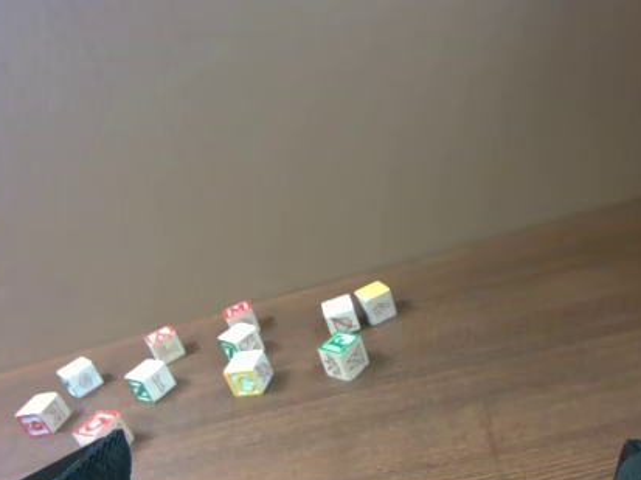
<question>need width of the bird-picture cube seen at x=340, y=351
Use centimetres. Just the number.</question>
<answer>3.9</answer>
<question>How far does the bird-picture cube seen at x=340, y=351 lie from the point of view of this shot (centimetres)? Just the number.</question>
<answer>43.5</answer>
